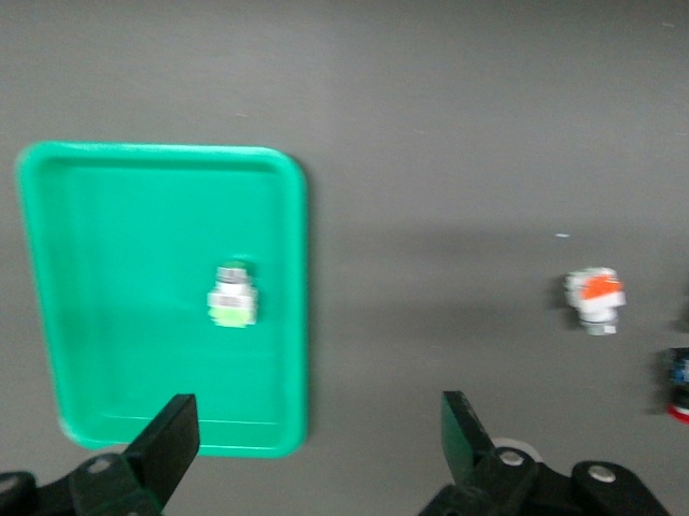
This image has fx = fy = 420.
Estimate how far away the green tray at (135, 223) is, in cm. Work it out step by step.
True size ≈ 26.5 cm
Edge pixels: (40, 299), (305, 299)
Size in the image = 305 − 40 = 265 px
Distance = focal length × true size ÷ size in the image = 420 × 26.5 ÷ 265 = 42.0 cm
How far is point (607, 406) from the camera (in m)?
0.463
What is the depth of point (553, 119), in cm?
38.5
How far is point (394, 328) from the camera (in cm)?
44.3
